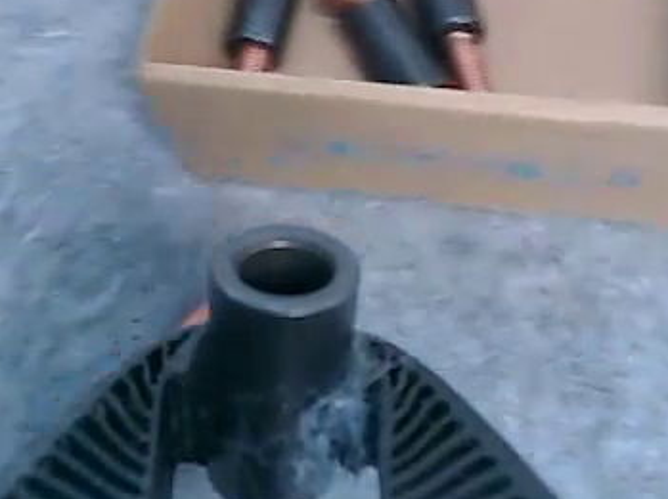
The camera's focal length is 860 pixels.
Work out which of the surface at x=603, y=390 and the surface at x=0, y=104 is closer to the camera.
The surface at x=603, y=390.

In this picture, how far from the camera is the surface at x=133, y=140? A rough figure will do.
26cm.

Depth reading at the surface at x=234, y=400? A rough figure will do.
10cm.

